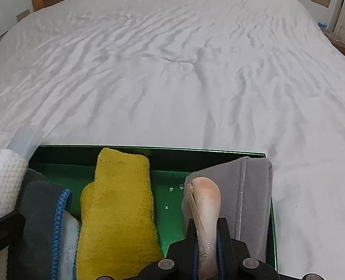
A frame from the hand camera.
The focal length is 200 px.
farther one between the yellow towel seen at (117, 207) and the grey face mask seen at (253, 197) ... the yellow towel
more distant of pixel (176, 119) / the green tray seen at (150, 152) ... pixel (176, 119)
nearest to cam (pixel (285, 265)|pixel (148, 18)) ... pixel (285, 265)
